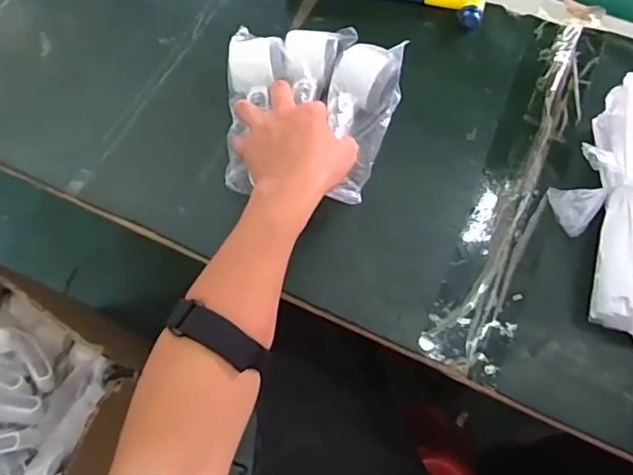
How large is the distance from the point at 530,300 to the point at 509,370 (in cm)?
6.4

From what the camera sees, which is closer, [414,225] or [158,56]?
[414,225]

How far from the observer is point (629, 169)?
45.6 cm

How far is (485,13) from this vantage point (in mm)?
574

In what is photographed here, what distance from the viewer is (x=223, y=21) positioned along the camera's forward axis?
0.600m

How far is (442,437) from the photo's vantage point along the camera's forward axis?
0.923 metres

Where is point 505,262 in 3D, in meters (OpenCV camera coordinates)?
(0.179, 0.022, 0.493)

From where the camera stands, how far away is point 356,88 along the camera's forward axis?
512mm

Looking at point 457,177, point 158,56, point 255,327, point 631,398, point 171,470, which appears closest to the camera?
point 171,470

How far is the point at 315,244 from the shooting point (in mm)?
521

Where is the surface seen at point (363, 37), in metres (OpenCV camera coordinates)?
(0.055, -0.230, 0.575)

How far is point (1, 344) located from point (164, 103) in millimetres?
473

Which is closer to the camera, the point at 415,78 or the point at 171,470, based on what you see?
the point at 171,470

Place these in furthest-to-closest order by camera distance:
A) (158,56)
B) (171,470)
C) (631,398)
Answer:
(158,56), (631,398), (171,470)

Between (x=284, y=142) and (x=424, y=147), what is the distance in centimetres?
16.3

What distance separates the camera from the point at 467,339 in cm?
48.2

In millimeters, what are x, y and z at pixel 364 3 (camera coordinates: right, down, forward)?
(58, -280, 593)

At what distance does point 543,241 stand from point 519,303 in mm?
66

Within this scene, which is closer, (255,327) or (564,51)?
(255,327)

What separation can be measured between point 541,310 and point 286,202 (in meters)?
0.250

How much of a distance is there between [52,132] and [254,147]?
25.4 cm

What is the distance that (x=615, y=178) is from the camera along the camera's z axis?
1.505 feet

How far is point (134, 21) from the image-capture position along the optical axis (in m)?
0.629
